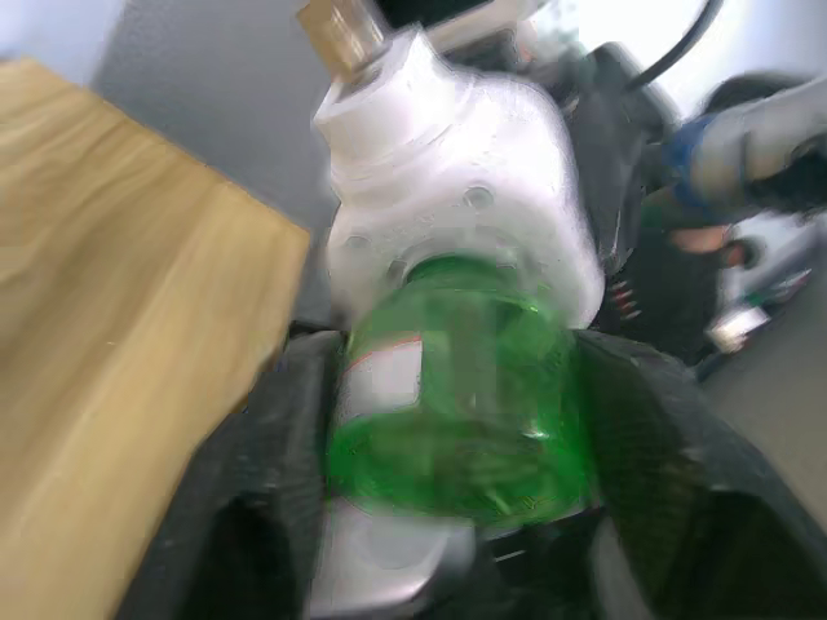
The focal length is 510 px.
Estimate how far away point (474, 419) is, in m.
0.07
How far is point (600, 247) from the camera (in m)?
0.10
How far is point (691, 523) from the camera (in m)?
0.06
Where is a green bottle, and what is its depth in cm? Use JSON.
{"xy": [458, 420], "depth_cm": 6.9}
